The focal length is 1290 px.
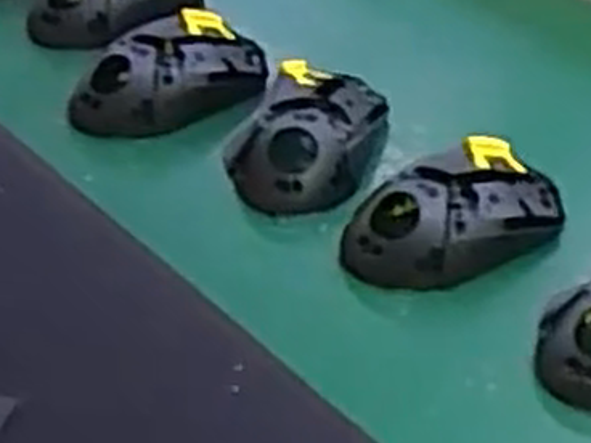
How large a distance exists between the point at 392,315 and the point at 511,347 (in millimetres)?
58

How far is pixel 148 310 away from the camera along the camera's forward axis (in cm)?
56.9

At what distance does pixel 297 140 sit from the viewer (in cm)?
66.2

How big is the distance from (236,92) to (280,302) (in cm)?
14.8

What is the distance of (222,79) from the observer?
2.338ft

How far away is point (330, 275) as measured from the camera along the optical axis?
0.628m

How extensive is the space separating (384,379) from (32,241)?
176mm

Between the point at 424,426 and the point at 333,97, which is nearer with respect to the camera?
the point at 424,426

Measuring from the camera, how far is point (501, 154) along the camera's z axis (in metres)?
0.659

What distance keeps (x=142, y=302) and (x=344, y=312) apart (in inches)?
4.00

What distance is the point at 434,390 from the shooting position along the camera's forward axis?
0.592m

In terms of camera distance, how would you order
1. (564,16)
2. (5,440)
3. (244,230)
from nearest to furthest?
(5,440) < (244,230) < (564,16)

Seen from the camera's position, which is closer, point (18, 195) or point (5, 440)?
point (5, 440)

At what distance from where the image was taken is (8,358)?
1.825ft

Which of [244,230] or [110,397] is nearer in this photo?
[110,397]

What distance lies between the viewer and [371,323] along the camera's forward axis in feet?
2.015

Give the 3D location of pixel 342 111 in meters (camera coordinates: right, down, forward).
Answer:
(0.025, -0.058, 0.678)

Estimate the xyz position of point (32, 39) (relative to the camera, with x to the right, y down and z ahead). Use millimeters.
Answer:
(-158, -109, 768)

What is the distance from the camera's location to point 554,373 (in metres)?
0.570

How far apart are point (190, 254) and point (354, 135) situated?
10.9cm

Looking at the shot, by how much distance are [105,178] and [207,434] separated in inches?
7.32

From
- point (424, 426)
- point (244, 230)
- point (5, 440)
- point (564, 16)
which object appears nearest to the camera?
point (5, 440)

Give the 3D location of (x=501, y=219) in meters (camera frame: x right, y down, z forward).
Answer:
(0.100, -0.001, 0.625)
